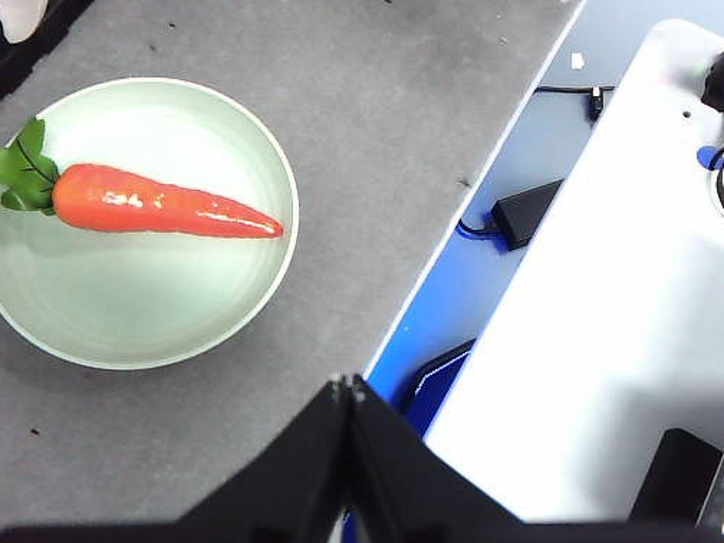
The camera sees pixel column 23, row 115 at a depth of 455 mm.
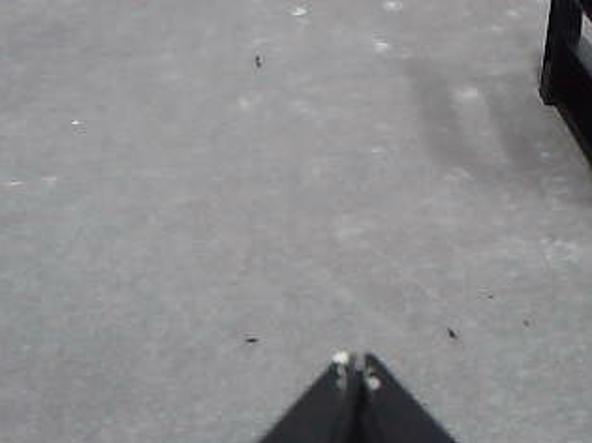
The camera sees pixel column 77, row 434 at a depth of 283 mm.
